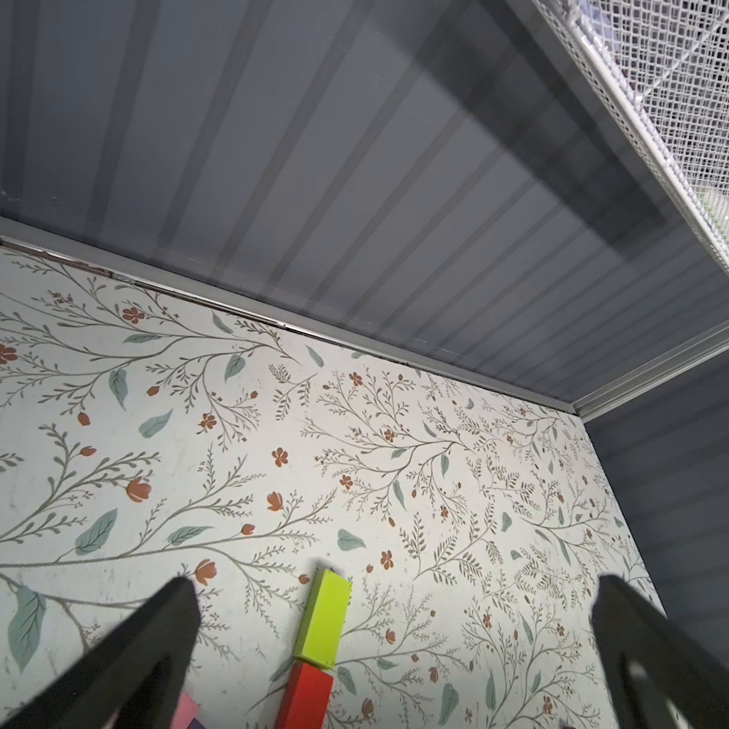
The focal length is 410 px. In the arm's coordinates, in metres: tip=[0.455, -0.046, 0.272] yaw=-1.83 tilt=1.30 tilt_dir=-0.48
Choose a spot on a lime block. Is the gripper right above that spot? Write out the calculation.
Lime block: pixel (330, 621)
Where the gripper would land: (130, 700)
Error right in the image ≈ 0.122 m
Error up in the image ≈ 0.053 m
Image right, in the arm's axes = (cos(yaw), sin(yaw)) = (cos(-1.83), sin(-1.83)) = (-0.256, -0.967)
Image up, in the arm's axes = (-sin(yaw), cos(yaw)) = (0.967, -0.256)
Move = error right × image right + error up × image up = 0.122 × (-0.256, -0.967) + 0.053 × (0.967, -0.256) = (0.020, -0.132) m
Target = tip + move = (0.455, -0.046) + (0.020, -0.132) = (0.475, -0.178) m
Distance to move = √(0.020² + (-0.132)²) = 0.134 m
Lined up (within 0.02 m)? 0.134 ≥ 0.02, so no
